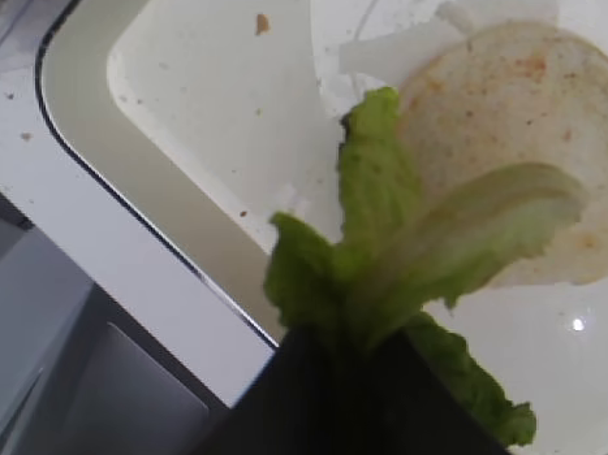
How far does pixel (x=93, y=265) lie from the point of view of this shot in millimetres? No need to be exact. 274 millimeters
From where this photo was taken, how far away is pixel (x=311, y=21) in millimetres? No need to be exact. 202 millimeters
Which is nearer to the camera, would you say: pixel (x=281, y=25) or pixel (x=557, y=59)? Pixel (x=557, y=59)
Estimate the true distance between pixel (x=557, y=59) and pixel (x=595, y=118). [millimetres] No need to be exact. 21 millimeters
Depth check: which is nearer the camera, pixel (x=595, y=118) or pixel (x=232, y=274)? Pixel (x=595, y=118)
